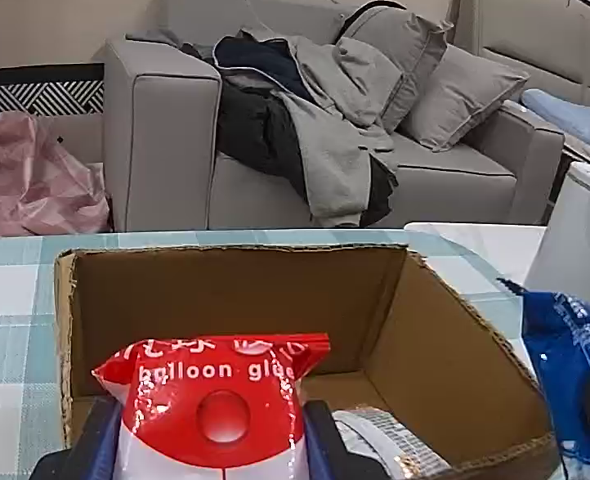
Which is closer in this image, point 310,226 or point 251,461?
point 251,461

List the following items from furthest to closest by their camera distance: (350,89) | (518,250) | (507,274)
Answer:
(350,89), (518,250), (507,274)

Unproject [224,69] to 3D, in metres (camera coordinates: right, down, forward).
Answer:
(-0.169, -0.435, 1.228)

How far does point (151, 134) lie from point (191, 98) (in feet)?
0.363

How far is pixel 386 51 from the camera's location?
4.715 ft

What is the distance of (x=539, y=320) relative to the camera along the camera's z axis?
13.4cm

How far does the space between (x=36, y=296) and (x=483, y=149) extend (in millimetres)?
1622

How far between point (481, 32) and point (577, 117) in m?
0.552

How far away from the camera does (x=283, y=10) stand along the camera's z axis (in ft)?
5.374

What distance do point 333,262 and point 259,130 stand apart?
2.705 ft

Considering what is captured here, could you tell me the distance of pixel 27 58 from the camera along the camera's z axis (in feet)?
4.836

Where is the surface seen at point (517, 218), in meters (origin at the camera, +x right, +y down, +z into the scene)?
(0.770, -0.084, 1.619)

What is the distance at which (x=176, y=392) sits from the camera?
0.112 metres

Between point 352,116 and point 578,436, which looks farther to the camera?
point 352,116

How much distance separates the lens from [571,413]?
118 millimetres

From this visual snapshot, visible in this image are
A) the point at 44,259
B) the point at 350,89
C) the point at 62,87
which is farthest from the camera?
the point at 62,87

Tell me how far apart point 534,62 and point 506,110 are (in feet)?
2.916

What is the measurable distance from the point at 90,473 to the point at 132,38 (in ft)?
5.192

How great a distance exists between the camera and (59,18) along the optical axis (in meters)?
1.458

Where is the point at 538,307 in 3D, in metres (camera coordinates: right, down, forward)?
(0.072, 0.018, 0.134)

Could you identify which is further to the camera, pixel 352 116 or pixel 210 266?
pixel 352 116

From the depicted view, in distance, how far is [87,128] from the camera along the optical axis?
1.622 m

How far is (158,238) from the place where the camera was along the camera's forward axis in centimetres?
48.8
